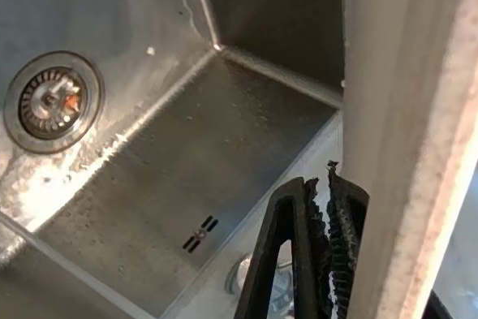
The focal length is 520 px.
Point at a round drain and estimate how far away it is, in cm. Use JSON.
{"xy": [51, 108], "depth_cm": 56.4}
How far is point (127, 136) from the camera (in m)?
0.663
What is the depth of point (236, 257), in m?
0.588
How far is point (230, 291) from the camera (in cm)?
58.7
